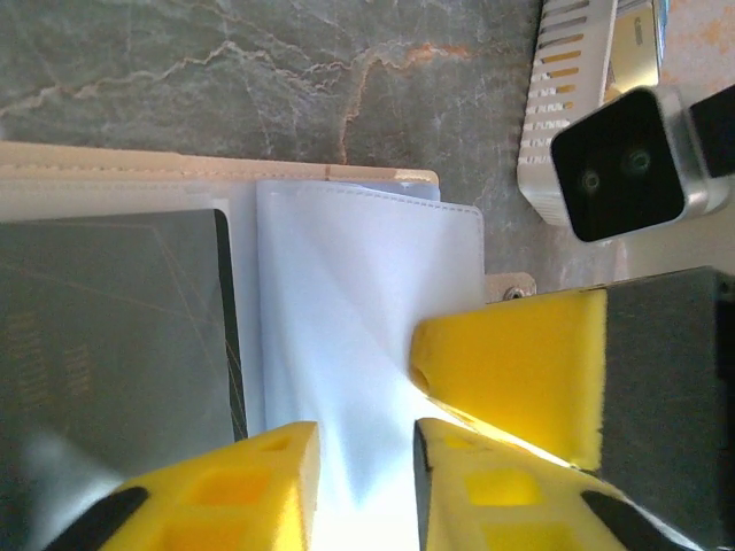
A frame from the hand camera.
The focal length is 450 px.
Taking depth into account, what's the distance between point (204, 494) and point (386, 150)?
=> 11.4cm
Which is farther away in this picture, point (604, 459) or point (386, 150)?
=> Point (386, 150)
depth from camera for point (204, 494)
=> 7.1cm
